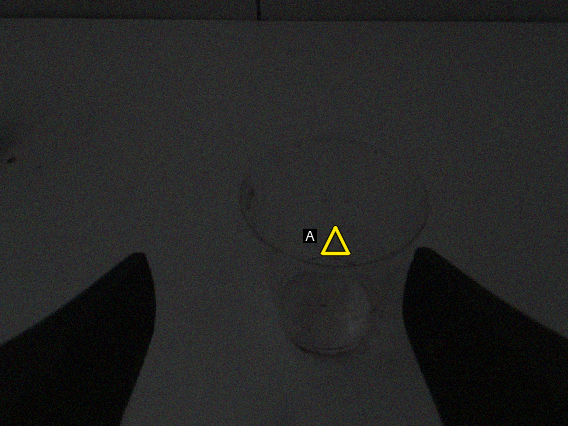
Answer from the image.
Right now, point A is 13.8 cm from the gripper tips.
